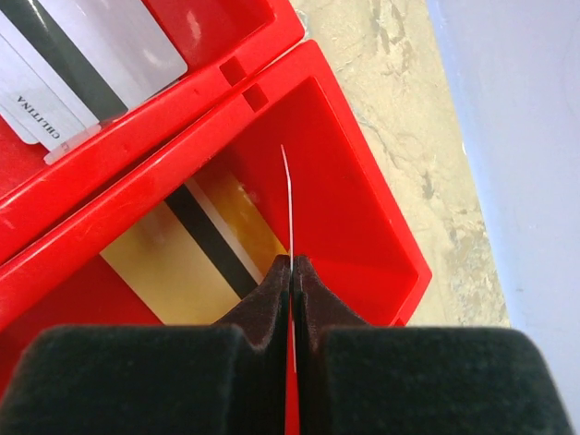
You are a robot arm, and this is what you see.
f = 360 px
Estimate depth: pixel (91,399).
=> About 0.030 m
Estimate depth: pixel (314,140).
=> About 0.144 m
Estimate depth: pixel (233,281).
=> About 0.189 m
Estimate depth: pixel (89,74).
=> About 0.144 m
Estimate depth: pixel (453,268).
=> About 0.322 m
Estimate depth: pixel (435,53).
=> About 0.302 m
